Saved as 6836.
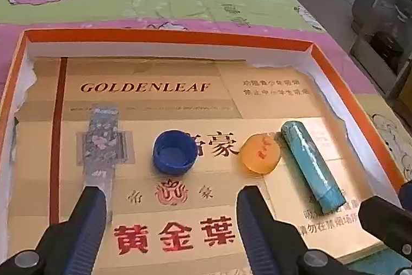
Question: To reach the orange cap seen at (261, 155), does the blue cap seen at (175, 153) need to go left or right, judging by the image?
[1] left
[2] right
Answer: [2] right

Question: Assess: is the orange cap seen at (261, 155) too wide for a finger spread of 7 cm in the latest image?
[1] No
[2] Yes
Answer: [1] No

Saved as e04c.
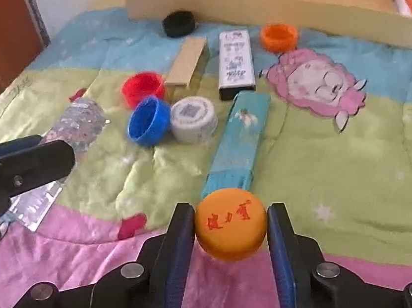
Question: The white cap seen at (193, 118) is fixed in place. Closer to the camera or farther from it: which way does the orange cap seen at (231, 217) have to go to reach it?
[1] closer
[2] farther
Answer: [2] farther

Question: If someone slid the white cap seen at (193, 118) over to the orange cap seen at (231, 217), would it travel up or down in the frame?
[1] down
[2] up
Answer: [1] down

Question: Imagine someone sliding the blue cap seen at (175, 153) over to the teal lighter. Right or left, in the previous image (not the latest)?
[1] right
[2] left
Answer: [1] right

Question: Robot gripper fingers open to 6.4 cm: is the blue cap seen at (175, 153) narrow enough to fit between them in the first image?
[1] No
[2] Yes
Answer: [2] Yes

